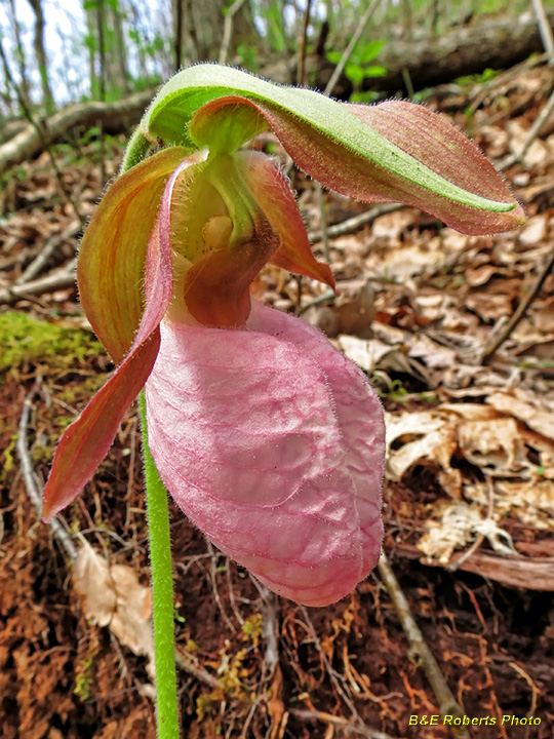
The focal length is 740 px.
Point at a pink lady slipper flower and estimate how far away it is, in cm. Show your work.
Pixel: (236, 351)
Endpoints: (232, 556), (277, 88)
Size in pixels = √((277 - 232)² + (556 - 88)²) = 470 px
Real size ≈ 8.0 cm
Depth = focal length · real size / size in pixels = 740 · 8.0 / 470 = 12.6 cm
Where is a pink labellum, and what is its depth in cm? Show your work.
Pixel: (271, 451)
Endpoints: (195, 325), (351, 588)
Size in pixels = √((351 - 195)² + (588 - 325)²) = 306 px
Real size ≈ 5.1 cm
Depth = focal length · real size / size in pixels = 740 · 5.1 / 306 = 12.3 cm
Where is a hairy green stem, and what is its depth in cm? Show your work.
Pixel: (161, 590)
Endpoints: (143, 390), (170, 738)
Size in pixels = √((170 - 143)² + (738 - 390)²) = 349 px
Real size ≈ 7.0 cm
Depth = focal length · real size / size in pixels = 740 · 7.0 / 349 = 14.8 cm
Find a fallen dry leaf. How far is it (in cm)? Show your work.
Pixel: (115, 601)
Endpoints: (80, 550), (152, 676)
Size in pixels = √((152 - 80)² + (676 - 550)²) = 145 px
Real size ≈ 4.0 cm
Depth = focal length · real size / size in pixels = 740 · 4.0 / 145 = 20.4 cm
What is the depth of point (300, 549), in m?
0.118
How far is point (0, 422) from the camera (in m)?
0.240
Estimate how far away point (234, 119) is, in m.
0.135
